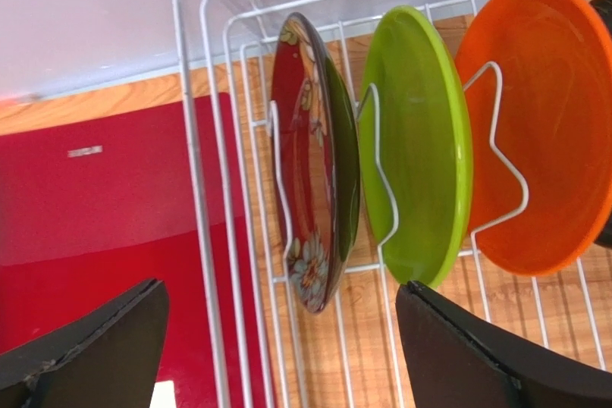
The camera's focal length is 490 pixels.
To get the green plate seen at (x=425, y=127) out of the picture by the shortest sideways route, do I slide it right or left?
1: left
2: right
2
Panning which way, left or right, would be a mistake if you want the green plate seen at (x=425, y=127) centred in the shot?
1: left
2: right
1
